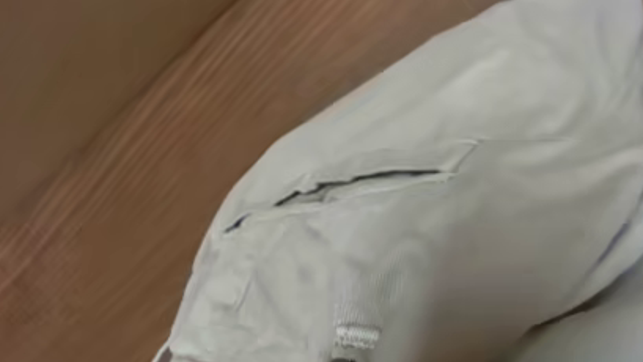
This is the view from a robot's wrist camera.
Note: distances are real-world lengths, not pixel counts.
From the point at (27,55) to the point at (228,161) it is 5.2 inches.
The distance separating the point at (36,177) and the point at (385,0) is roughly 11.6 inches.
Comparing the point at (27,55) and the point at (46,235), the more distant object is the point at (46,235).
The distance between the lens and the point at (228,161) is 13.9 inches.
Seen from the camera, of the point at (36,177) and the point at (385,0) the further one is the point at (36,177).
